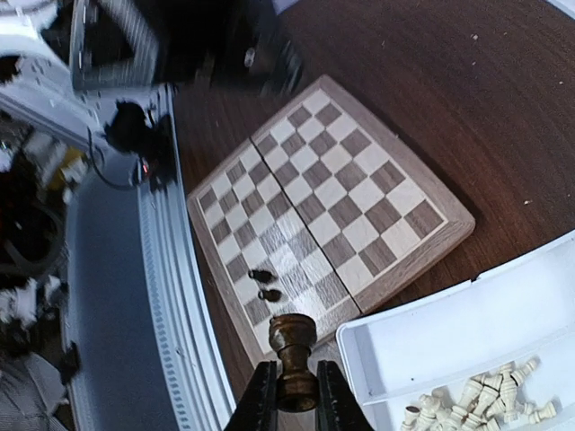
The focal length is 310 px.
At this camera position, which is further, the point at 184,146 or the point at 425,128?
the point at 184,146

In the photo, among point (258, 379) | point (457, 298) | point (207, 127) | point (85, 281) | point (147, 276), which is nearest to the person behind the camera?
point (258, 379)

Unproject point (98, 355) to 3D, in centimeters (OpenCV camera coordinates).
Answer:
(-41.1, 30.1, 50.8)

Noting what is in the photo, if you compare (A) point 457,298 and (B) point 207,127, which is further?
(B) point 207,127

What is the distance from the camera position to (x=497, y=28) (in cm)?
31.6

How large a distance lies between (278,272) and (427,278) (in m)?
0.164

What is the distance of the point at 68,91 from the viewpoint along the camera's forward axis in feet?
1.177

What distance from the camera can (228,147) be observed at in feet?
1.600

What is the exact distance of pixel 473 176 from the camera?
29.0 cm

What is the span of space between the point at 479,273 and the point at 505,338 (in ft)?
0.236

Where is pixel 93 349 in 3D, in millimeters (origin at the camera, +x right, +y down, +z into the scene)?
(-431, 297, 520)

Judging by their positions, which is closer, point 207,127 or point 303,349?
point 303,349

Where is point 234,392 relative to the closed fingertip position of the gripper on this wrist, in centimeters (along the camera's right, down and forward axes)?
(-7.7, 18.0, 25.4)

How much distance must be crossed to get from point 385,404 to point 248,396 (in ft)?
0.856

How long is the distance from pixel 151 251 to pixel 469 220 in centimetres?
49.2

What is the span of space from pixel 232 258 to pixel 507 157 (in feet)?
1.153

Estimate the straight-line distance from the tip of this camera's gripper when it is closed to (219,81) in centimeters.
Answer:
14.4

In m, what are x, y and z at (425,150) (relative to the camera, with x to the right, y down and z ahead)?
(0.155, -0.073, 0.326)

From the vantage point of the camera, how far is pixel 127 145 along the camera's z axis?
49.5 centimetres

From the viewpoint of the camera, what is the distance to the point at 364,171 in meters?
0.330

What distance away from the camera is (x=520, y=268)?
23.6 centimetres

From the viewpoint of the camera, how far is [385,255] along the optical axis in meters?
0.290

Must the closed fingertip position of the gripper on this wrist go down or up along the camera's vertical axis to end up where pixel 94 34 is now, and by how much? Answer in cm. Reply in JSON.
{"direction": "up", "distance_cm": 13.1}

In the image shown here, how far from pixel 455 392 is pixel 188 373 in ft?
1.154

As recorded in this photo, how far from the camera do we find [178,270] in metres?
0.457

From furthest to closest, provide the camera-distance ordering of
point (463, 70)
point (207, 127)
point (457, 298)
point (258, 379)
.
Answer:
1. point (207, 127)
2. point (463, 70)
3. point (457, 298)
4. point (258, 379)

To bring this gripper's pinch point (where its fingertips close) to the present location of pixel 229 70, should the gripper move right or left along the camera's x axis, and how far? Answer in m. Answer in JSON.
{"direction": "left", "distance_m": 0.034}
